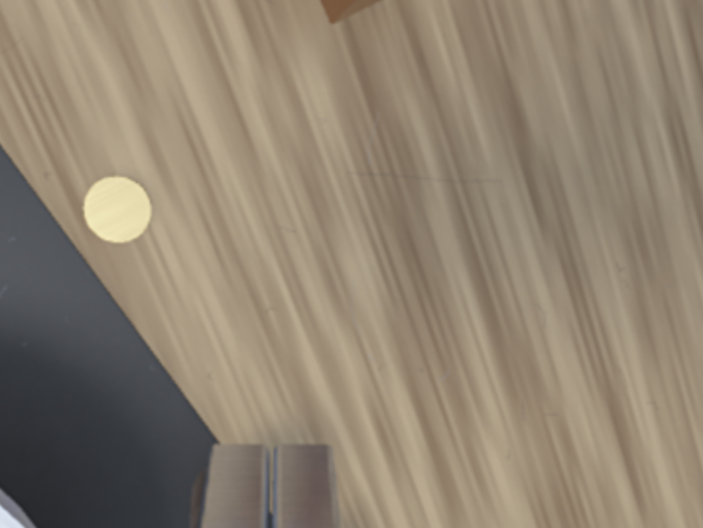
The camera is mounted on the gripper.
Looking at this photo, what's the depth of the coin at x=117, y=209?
20.1 cm

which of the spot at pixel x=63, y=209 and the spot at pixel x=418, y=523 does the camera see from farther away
the spot at pixel x=418, y=523

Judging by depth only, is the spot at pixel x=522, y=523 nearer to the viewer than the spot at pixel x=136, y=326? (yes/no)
no

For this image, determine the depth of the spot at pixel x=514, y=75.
22.1 cm

